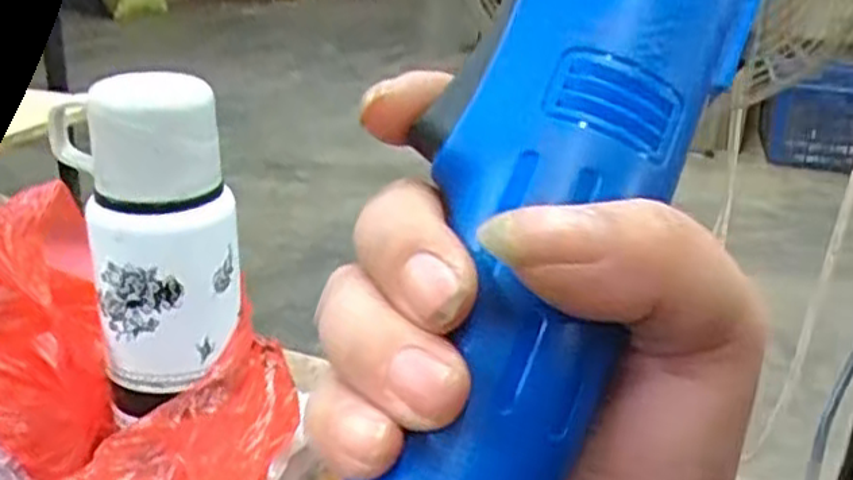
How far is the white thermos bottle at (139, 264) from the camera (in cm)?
44.1
